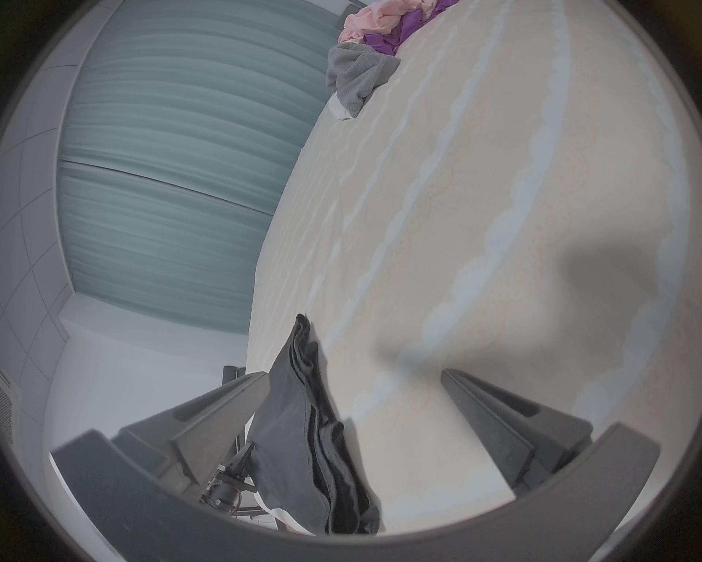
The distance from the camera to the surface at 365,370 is 5in.
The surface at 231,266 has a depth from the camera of 64in.
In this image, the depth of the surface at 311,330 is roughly 9in.
